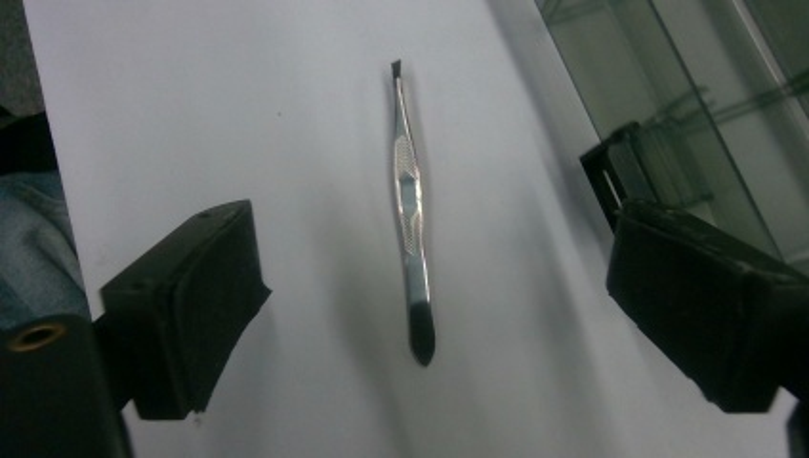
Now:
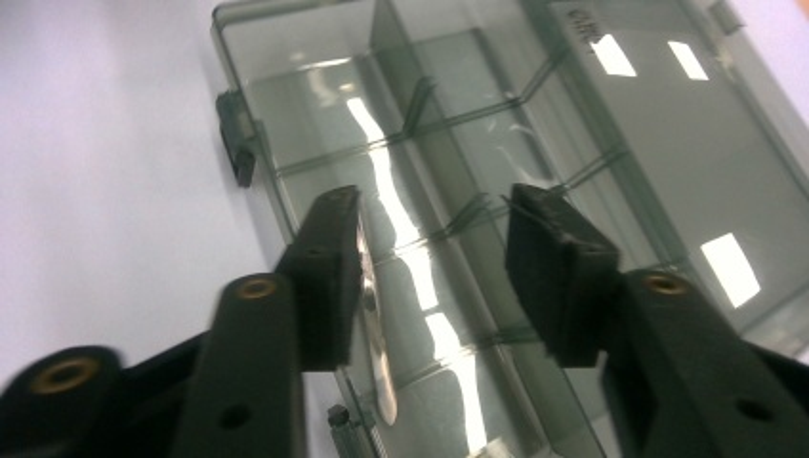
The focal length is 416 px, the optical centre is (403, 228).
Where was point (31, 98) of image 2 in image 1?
out of view
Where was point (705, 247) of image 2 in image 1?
out of view
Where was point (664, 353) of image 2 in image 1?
on the gripper
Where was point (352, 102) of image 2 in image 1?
out of view
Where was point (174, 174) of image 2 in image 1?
out of view
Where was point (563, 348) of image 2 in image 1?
on the gripper
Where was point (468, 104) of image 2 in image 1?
out of view
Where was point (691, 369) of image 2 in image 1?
on the gripper
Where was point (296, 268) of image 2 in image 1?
on the gripper
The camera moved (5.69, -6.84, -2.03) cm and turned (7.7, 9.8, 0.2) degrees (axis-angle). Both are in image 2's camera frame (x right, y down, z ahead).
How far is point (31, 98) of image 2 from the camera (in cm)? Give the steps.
Match in image 1: out of view, so can't triangulate
Depth by eye ≈ 16.9 cm
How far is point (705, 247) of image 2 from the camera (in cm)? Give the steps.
Match in image 1: out of view, so can't triangulate
Depth by eye ≈ 20.2 cm
